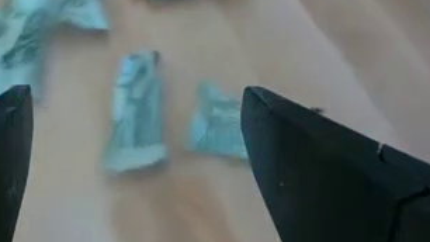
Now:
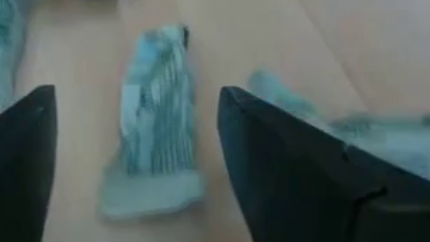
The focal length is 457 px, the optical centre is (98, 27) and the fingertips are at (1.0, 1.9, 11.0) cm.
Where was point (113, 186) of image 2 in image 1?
[109, 153]
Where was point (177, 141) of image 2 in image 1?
[151, 124]
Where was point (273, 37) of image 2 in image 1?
[215, 58]
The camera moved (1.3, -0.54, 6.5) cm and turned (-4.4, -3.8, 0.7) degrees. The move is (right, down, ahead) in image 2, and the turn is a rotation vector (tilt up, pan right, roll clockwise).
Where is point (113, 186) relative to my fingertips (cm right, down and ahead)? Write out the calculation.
Match in image 1: (109, 153)
Lens distortion: small
Corrected for the turn = (109, 153) rotated by (4.4, 3.8, -0.7) degrees = (140, 116)
Shift in y = 116 - 186 = -70 px
Pixels from centre = 116 - 27 = 89 px
Depth = (focal length * move down - pixels from centre * move ahead) / shift = (457 * (-0.54) - 89 * 6.5) / (-70) = (-246.78 - 578.5) / (-70) = -825.28 / (-70) = 11.8 cm
Right of the camera = (x - centre x) * depth / focal length = (113 - 98) * 11.8 / 457 = 0.4 cm
Down from the camera = (y - centre y) * depth / focal length = (186 - 27) * 11.8 / 457 = 4.1 cm
Offset = (right, down, depth) - fingertips = (0.4, 4.1, 11.8) - (1.0, 1.9, 11.0) = (-0.6, 2.2, 0.8) cm
Between the fingers? no
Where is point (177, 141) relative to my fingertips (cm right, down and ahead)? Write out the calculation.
Match in image 1: (151, 124)
Lens distortion: small
Corrected for the turn = (151, 124) rotated by (4.4, 3.8, -0.7) degrees = (182, 88)
Shift in y = 88 - 141 = -53 px
Pixels from centre = 88 - 27 = 61 px
Depth = (focal length * move down - pixels from centre * move ahead) / shift = (457 * (-0.54) - 61 * 6.5) / (-53) = (-246.78 - 396.5) / (-53) = -643.28 / (-53) = 12.1 cm
Right of the camera = (x - centre x) * depth / focal length = (177 - 98) * 12.1 / 457 = 2.1 cm
Down from the camera = (y - centre y) * depth / focal length = (141 - 27) * 12.1 / 457 = 3.0 cm
Offset = (right, down, depth) - fingertips = (2.1, 3.0, 12.1) - (1.0, 1.9, 11.0) = (1.1, 1.1, 1.1) cm
Between the fingers? maybe
